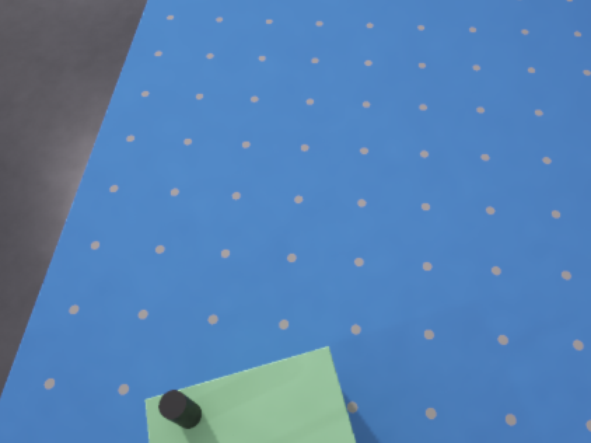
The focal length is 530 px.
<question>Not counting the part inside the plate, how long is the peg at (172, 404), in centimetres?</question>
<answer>2.8 cm</answer>
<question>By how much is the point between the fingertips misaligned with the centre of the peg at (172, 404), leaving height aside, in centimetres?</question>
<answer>5.9 cm</answer>
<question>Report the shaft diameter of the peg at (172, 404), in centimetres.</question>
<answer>1.1 cm</answer>
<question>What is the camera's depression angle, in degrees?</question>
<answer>62 deg</answer>
